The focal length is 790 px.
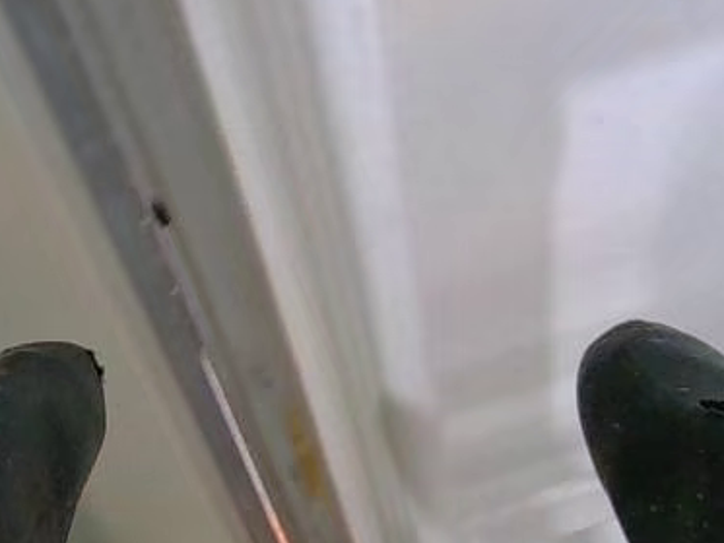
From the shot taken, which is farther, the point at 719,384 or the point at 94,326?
the point at 94,326

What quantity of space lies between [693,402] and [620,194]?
8.52 inches

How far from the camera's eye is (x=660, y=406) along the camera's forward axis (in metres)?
0.084

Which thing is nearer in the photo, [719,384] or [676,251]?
[719,384]

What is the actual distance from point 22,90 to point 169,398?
134 mm

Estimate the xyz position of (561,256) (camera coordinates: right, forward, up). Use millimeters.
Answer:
(72, 296, 5)

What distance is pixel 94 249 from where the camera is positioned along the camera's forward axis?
0.259 metres

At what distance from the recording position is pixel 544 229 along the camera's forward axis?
0.942 feet

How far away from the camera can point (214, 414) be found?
1.020 feet

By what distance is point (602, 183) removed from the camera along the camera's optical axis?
0.280 m

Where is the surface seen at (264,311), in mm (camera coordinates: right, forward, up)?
(-35, 277, -14)

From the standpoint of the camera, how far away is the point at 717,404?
78 millimetres

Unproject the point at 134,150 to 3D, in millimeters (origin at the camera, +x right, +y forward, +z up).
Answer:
(-67, 233, 36)

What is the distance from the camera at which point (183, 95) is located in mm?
225

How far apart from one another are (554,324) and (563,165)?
6.9 centimetres

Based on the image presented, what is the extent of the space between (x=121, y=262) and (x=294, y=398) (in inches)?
3.38

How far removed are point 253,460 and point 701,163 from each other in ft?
0.661

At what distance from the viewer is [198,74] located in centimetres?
21.5

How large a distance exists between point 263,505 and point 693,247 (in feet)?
0.677

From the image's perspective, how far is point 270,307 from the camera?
27.6 centimetres
